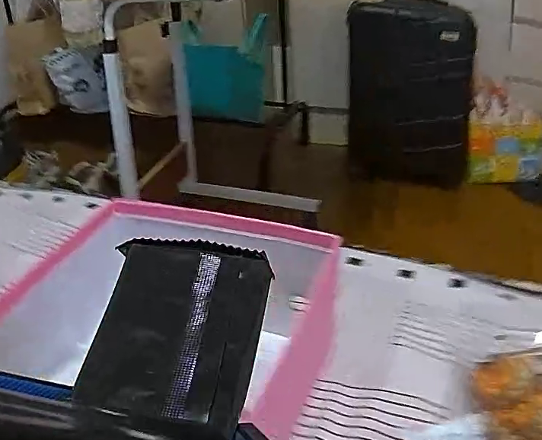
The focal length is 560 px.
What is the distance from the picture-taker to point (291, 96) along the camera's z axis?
1.773 m

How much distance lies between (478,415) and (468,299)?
6.74 inches

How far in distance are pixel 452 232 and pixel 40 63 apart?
53.52 inches

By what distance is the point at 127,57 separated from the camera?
1.567 m

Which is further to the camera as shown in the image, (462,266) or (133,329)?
(462,266)

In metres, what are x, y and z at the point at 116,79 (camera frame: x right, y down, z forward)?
(-0.288, -0.280, 1.062)

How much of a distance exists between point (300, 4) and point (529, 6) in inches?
27.93

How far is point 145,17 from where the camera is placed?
1613mm

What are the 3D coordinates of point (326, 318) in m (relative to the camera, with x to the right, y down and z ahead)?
(0.041, 0.070, 0.412)

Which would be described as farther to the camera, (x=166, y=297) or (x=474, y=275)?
(x=474, y=275)

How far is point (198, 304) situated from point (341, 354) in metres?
0.324

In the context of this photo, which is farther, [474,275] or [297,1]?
[297,1]

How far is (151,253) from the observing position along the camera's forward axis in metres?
0.172

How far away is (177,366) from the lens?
14.3cm

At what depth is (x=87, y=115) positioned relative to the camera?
1.827m

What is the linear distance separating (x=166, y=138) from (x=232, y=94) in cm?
22.0

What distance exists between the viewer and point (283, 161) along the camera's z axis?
1.788 m

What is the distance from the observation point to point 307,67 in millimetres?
1748

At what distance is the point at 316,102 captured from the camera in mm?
1816

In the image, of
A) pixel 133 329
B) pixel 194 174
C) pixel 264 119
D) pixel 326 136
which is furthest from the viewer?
pixel 326 136

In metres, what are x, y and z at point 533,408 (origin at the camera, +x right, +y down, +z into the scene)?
(0.188, 0.118, 0.350)

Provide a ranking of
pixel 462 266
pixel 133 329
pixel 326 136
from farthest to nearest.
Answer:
pixel 326 136 > pixel 462 266 > pixel 133 329
